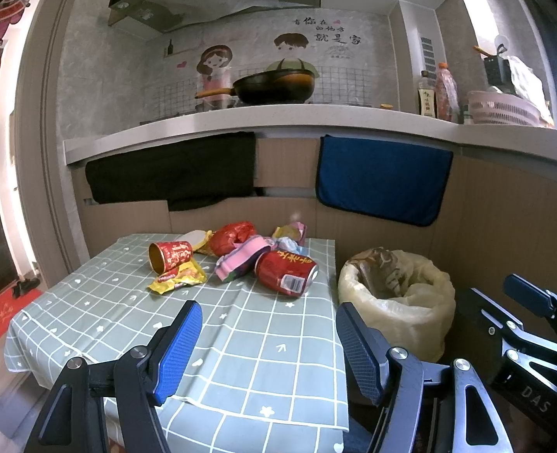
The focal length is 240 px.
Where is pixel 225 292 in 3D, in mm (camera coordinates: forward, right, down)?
(400, -93, 115)

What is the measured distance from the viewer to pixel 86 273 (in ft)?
1.376

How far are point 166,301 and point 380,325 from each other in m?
0.349

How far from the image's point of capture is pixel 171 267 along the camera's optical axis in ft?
1.417

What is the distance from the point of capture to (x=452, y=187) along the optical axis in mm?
523

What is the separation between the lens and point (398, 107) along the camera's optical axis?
95.4cm

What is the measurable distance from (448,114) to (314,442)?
3.102 ft

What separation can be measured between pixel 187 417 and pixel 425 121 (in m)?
0.712

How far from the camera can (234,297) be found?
1.266ft

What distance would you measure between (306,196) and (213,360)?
18.13 inches

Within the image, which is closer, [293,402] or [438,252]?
[293,402]

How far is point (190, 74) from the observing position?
1.016 m

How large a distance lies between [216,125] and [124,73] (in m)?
0.901

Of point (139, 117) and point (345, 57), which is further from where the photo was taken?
point (139, 117)

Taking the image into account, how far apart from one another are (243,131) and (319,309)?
46.4 cm

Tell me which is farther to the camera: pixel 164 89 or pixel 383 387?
pixel 164 89

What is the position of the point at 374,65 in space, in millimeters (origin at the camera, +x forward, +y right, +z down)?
(895, 470, -787)

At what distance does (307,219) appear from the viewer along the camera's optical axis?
626mm

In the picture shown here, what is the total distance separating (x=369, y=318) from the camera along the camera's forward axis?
1.054ft

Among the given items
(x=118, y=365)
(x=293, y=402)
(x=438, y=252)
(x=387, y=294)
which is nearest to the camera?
(x=118, y=365)

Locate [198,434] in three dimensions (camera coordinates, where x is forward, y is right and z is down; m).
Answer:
(0.152, -0.074, 0.197)

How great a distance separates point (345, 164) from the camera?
558mm

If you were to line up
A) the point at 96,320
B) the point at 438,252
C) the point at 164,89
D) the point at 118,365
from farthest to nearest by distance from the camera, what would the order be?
the point at 164,89, the point at 438,252, the point at 96,320, the point at 118,365
